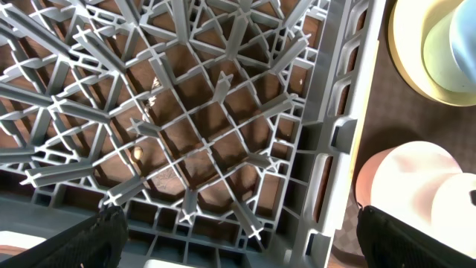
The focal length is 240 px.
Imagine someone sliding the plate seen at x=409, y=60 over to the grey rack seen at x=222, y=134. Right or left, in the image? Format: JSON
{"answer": "left"}

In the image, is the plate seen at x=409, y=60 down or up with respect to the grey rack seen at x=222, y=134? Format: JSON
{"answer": "up"}

